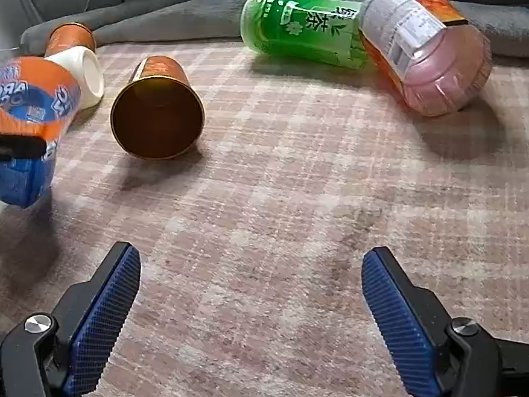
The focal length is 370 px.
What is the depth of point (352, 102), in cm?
29.6
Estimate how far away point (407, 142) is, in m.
0.249
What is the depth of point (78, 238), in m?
0.252
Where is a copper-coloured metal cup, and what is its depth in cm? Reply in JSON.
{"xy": [158, 108], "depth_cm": 32.0}
